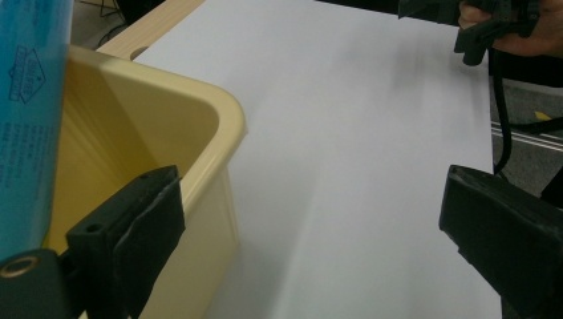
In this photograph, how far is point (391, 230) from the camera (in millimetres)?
275

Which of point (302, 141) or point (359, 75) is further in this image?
point (359, 75)

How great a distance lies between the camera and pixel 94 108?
0.645ft

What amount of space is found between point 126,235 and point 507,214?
0.283 ft

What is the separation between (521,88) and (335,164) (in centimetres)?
177.9

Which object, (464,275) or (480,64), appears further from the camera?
(480,64)

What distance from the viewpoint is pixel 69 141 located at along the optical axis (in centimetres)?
21.7

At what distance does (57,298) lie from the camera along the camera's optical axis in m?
0.05

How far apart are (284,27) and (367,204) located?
0.33 metres

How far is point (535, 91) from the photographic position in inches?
60.30

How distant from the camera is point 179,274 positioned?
0.498 feet

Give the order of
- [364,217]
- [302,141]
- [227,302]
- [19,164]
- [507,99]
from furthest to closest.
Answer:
[507,99], [302,141], [364,217], [227,302], [19,164]

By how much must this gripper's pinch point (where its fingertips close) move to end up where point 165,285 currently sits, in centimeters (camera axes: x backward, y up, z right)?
(-2.1, -5.1, -6.4)

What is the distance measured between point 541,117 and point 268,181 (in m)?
1.73

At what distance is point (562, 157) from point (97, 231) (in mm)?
1730

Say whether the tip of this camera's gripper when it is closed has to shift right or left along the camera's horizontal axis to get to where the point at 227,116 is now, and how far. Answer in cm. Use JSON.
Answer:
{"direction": "left", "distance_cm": 3.6}

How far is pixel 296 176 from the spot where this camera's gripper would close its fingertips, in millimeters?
193

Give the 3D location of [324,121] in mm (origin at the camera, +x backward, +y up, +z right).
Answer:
(-355, 47, 53)

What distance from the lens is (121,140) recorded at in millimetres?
216

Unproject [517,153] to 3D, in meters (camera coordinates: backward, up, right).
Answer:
(-1.275, 0.028, 1.050)

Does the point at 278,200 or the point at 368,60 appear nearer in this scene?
the point at 278,200

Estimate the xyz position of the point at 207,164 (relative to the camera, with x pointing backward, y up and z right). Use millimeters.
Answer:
(-125, -2, -32)

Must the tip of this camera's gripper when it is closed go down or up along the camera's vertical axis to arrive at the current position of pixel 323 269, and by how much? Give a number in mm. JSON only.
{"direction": "down", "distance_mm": 88}

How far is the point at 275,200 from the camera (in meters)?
0.29

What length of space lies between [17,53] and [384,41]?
1.519 feet

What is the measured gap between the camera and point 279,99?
376mm

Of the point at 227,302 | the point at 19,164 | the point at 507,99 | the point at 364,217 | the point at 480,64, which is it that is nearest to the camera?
the point at 19,164
